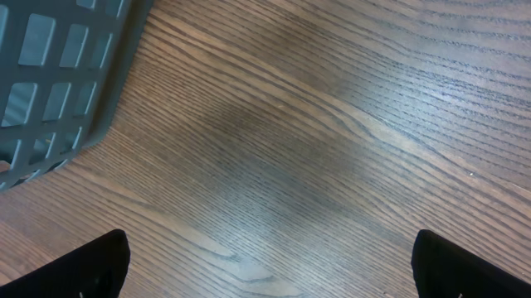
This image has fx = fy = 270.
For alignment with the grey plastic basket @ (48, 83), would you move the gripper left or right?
left
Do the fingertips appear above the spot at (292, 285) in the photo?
yes
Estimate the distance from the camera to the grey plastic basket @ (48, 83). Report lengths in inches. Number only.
6.0
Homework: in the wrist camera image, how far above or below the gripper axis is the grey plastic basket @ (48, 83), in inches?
up by 1.6
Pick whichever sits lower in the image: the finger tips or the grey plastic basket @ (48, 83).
the finger tips
